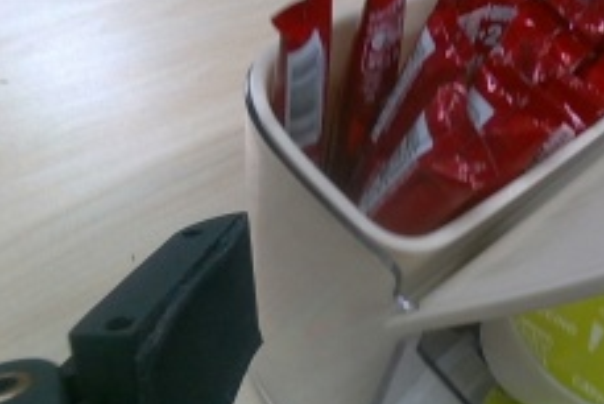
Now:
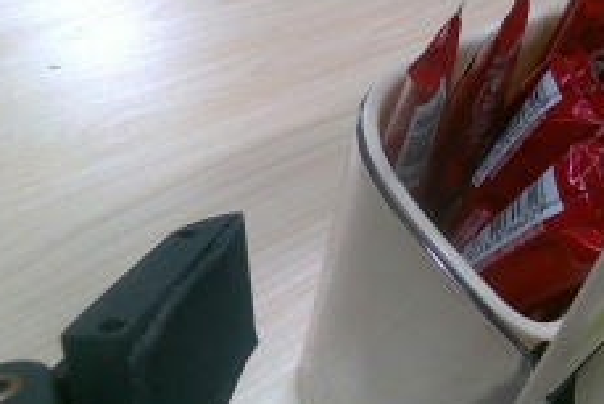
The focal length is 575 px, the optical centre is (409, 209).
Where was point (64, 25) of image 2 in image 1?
[14, 42]
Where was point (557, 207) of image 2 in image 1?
[428, 144]
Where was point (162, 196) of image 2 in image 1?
[111, 195]
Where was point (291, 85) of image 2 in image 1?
[239, 87]
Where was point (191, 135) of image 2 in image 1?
[139, 138]
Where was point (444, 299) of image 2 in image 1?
[326, 230]
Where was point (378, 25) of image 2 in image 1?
hidden
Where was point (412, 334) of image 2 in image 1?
[312, 274]
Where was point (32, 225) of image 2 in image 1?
out of view
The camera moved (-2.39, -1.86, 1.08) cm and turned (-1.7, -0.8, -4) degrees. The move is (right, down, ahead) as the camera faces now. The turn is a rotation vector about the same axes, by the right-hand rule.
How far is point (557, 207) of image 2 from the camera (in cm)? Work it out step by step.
Same point in image 1: (428, 144)
Lens distortion: small
With the camera's turn undone = (428, 144) rotated by (1.7, 0.8, 4) degrees = (441, 128)
Parallax in x = 441 − 557 = -116 px
Pixels from centre = 441 − 409 = 32 px
Depth = (focal length × move right − pixels from centre × move ahead) / parallax = (575 × (-2.39) − 32 × 1.08) / (-116) = (-1374.25 − 34.56) / (-116) = -1408.81 / (-116) = 12.1 cm
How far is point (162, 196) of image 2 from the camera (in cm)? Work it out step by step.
Same point in image 1: (111, 195)
Lens distortion: small
With the camera's turn undone = (111, 195) rotated by (1.7, 0.8, 4) degrees = (123, 158)
Parallax in x = 123 − 162 = -39 px
Pixels from centre = 123 − 409 = -286 px
Depth = (focal length × move right − pixels from centre × move ahead) / parallax = (575 × (-2.39) − (-286) × 1.08) / (-39) = (-1374.25 − (-308.88)) / (-39) = -1065.37 / (-39) = 27.3 cm
